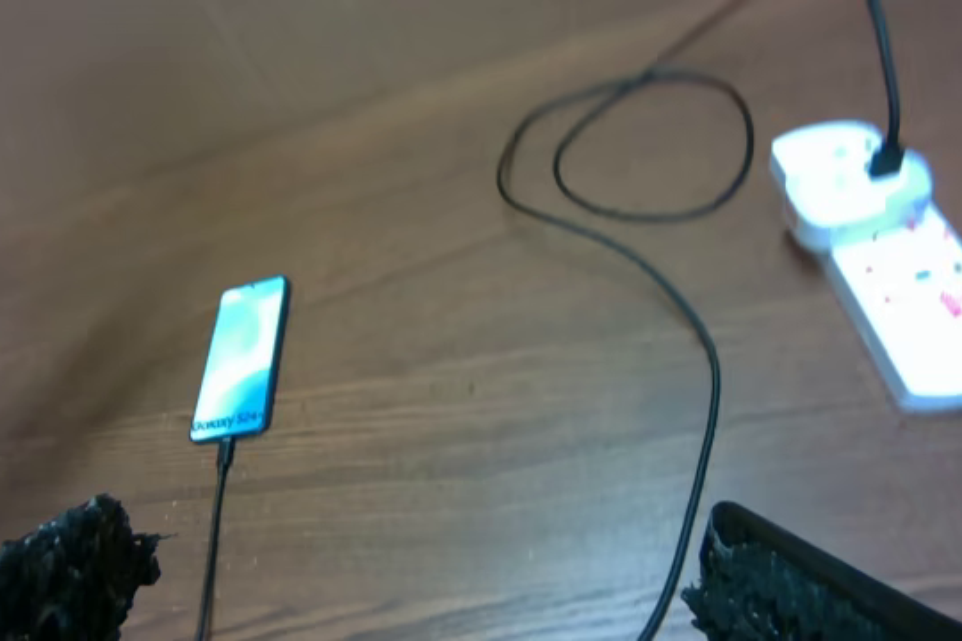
What distance along the pointing axis separates the jaws from the socket near (911,267)?
(A) 5.6 inches (B) 16.3 inches (C) 9.5 inches
Answer: (C) 9.5 inches
would 20 inches of forward travel leave the gripper short of the phone near (243,357)
(A) No (B) Yes
Answer: (A) No
Which direction, left or right, aligns the end effector with the phone near (243,357)?
(A) right (B) left
Answer: (B) left
whats the distance to the charger near (715,392) from the gripper fingers
(A) 24.3 inches (B) 12.5 inches (C) 47.6 inches (D) 6.4 inches
Answer: (B) 12.5 inches
The socket near (911,267) left of the gripper?
(A) Yes (B) No
Answer: (B) No
